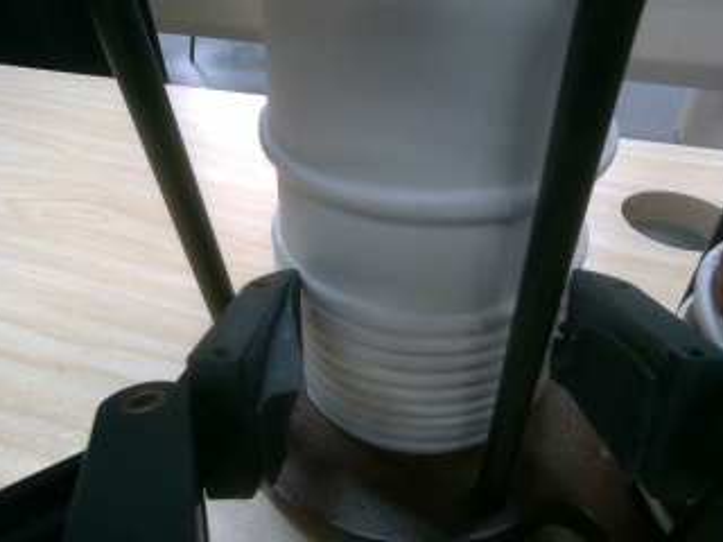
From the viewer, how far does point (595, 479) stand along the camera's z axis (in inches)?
4.47

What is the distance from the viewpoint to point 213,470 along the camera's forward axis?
0.232 ft

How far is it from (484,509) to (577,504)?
22 mm

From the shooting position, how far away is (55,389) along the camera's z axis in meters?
0.160

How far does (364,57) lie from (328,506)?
98mm

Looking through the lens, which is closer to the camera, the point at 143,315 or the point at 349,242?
the point at 349,242

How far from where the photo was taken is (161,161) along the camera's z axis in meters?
0.086

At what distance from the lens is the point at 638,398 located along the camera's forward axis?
0.229ft

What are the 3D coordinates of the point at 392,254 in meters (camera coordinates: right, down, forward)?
(0.005, -0.003, 0.077)

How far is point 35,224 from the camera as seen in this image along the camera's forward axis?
23.6 centimetres

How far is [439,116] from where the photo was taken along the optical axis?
0.209 feet

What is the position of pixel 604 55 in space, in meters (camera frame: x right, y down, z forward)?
(0.026, -0.023, 0.050)

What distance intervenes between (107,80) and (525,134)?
0.422 meters

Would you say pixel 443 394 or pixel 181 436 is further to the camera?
pixel 443 394

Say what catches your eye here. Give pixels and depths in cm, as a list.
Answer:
- bunched rims [396, 385]: 9.3 cm

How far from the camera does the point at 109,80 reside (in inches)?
15.65

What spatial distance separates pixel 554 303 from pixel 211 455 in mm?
51

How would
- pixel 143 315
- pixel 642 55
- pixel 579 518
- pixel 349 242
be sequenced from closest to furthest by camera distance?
1. pixel 349 242
2. pixel 579 518
3. pixel 143 315
4. pixel 642 55
